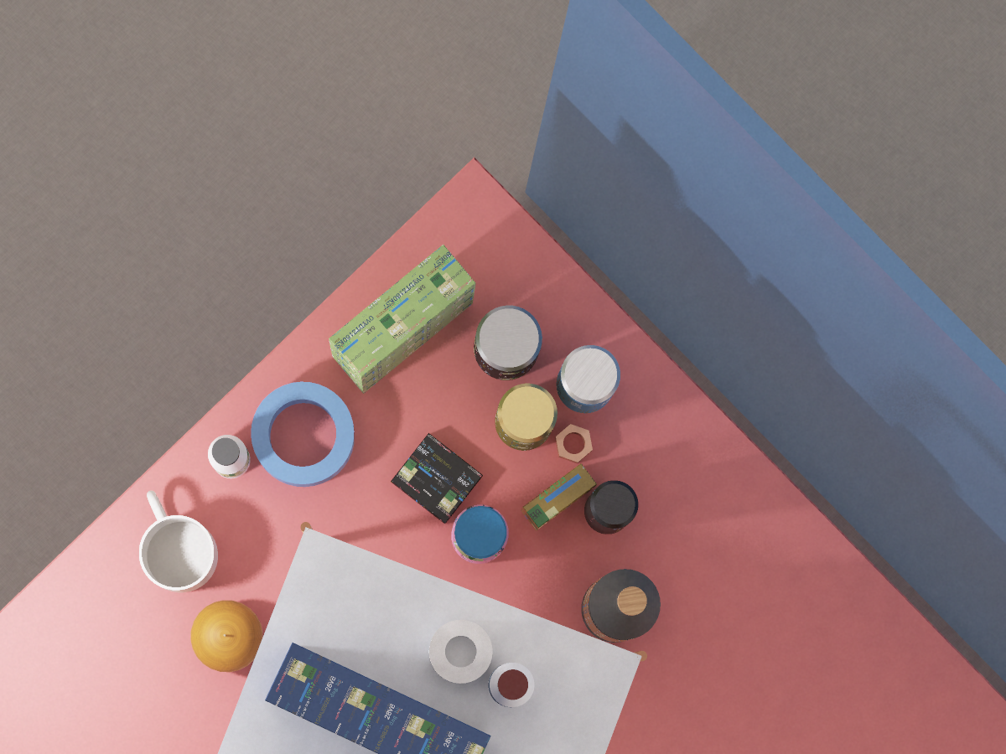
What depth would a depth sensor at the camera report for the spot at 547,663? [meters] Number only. 3.40
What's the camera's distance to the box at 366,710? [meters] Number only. 3.24
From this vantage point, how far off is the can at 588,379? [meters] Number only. 3.69
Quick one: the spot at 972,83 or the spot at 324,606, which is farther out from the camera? spot at 972,83
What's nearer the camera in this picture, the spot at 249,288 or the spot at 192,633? spot at 192,633
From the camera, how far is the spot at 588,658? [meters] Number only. 3.40
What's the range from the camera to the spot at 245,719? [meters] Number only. 3.39
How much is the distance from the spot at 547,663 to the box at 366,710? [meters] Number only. 0.24
